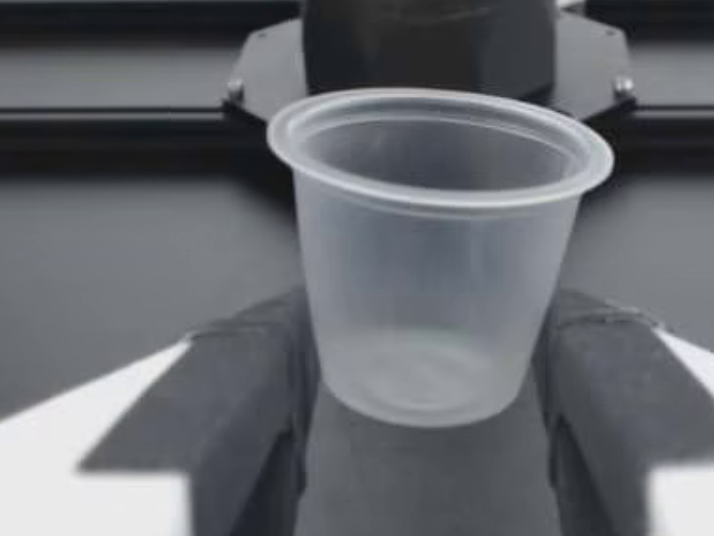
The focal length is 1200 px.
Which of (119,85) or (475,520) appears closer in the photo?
(475,520)

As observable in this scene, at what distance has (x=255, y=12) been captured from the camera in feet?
2.364

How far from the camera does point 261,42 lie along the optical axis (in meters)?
0.635

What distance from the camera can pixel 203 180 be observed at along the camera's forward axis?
55.5cm

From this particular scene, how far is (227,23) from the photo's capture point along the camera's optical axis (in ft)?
2.366

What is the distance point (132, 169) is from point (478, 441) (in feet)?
0.835

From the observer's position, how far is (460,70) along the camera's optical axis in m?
0.537

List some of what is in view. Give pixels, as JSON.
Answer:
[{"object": "clear plastic cup", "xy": [439, 265]}]

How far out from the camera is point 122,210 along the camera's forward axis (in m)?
0.535

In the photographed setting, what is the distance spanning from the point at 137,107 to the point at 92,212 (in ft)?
0.257

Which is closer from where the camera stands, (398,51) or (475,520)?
(475,520)

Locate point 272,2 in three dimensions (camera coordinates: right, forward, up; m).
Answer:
(-0.050, 0.721, 0.159)

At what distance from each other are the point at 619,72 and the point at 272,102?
0.168m

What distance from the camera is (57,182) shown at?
56.4 centimetres

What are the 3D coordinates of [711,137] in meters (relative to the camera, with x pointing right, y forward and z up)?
(0.165, 0.547, 0.061)

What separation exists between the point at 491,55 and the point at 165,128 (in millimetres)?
161

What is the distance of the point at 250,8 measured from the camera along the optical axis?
721 millimetres

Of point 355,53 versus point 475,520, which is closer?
point 475,520
